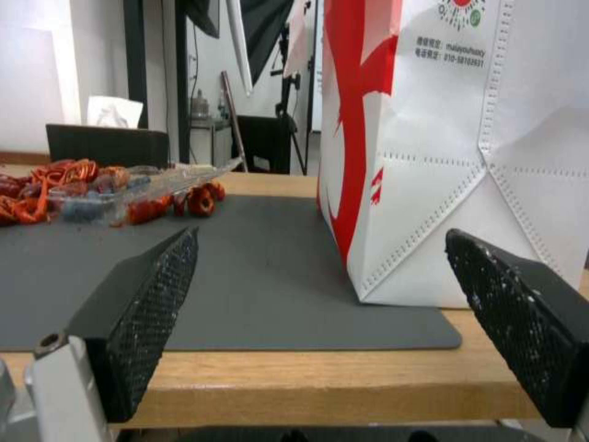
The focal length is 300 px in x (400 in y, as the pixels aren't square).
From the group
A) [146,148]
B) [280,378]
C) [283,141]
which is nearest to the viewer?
[280,378]

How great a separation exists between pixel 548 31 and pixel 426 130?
10.7 cm

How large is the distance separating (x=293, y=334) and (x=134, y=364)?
0.539 feet

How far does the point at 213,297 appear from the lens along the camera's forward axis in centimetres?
27.0

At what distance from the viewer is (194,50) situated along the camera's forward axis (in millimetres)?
2464

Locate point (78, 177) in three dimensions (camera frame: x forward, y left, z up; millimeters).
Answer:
(456, 332, 53)

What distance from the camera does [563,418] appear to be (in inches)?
2.90

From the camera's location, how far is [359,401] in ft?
0.635

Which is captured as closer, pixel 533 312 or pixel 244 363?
pixel 533 312

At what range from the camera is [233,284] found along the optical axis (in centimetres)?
29.4

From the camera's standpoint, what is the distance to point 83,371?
6.7cm

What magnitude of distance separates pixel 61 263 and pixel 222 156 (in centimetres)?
197.0

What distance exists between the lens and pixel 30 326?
219 mm

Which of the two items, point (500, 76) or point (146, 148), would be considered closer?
point (500, 76)

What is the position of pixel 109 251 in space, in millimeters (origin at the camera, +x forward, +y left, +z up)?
(336, 209, -24)

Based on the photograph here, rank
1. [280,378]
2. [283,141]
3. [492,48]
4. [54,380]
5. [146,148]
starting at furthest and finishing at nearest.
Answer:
[283,141], [146,148], [492,48], [280,378], [54,380]

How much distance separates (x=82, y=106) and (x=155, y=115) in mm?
350

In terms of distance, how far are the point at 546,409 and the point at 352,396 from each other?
12.8 centimetres

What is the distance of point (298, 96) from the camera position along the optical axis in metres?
2.620

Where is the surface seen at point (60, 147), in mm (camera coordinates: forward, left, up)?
(662, 524, 128)

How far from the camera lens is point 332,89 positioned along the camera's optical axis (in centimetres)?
34.0

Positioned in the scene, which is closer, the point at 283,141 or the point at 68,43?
the point at 68,43

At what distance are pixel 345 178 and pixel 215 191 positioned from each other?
0.288 m
